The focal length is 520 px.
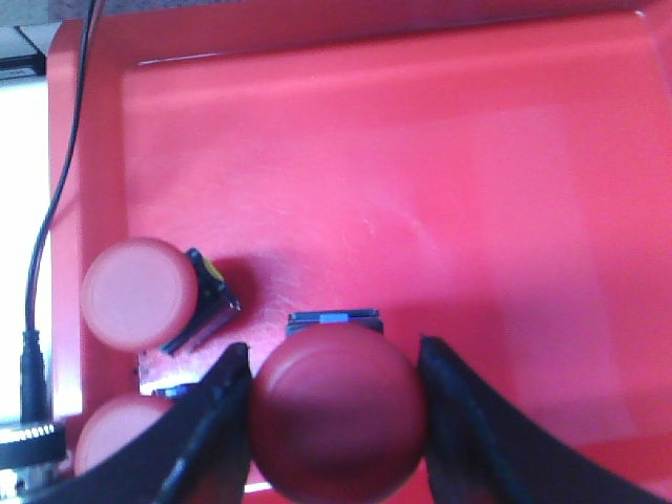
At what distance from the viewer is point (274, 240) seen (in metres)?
0.255

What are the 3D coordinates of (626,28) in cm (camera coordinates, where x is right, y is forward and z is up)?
(15.6, 27.8, 11.2)

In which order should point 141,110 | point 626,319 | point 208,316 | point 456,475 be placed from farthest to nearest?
point 141,110 > point 626,319 > point 208,316 > point 456,475

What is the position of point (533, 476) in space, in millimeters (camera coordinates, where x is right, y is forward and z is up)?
(25, 65, -29)

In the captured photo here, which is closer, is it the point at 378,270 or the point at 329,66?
the point at 378,270

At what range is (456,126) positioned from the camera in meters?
0.267

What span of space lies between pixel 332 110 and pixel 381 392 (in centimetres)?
19.8

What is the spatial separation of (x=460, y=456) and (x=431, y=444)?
0.065ft

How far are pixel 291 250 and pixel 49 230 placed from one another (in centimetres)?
10.7

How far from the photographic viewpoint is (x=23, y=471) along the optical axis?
0.558ft

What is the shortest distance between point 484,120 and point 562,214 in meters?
0.061

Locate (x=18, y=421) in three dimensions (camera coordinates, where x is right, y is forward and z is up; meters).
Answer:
(-0.144, 0.240, -0.083)

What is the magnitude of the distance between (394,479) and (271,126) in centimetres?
20.6

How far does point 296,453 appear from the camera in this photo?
94 mm

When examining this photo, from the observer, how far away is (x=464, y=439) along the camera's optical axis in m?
0.081

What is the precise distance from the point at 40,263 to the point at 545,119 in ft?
0.828

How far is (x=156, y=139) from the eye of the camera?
267mm

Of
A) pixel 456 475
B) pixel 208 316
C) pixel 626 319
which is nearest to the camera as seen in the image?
pixel 456 475

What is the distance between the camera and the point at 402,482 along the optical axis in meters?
0.096

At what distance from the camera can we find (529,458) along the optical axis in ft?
0.227

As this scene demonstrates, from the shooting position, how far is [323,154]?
0.265 meters

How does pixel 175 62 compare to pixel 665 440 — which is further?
pixel 175 62
